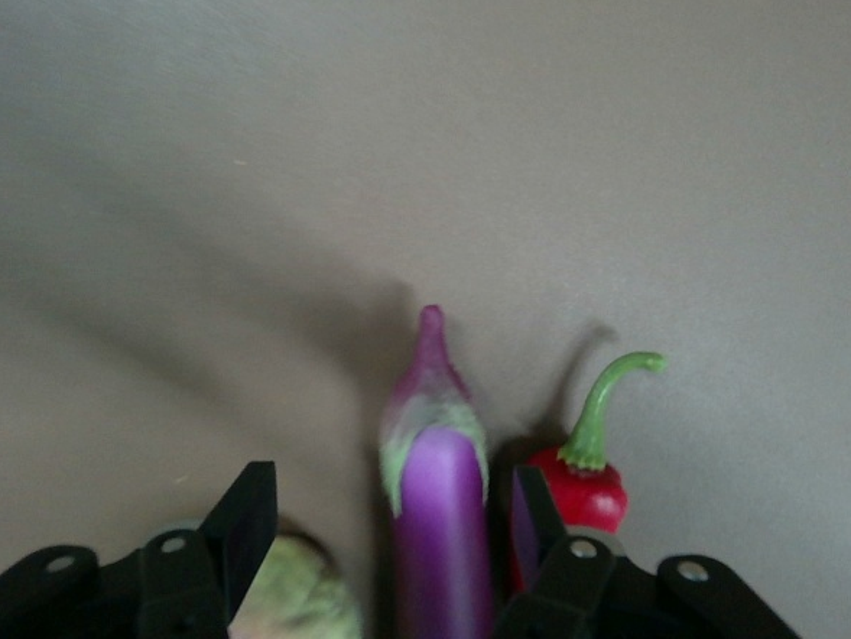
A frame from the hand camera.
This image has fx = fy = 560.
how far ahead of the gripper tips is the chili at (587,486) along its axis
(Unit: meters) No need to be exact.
0.03 meters
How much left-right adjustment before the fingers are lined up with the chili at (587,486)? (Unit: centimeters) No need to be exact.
7 centimeters right
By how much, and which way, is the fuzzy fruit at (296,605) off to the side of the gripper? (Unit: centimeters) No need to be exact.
4 centimeters left
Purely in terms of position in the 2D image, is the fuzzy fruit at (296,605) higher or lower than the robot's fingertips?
lower
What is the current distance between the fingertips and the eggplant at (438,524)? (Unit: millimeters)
21 millimeters
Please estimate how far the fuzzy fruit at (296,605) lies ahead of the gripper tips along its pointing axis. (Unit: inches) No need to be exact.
1 inch
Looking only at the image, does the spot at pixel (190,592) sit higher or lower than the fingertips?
lower
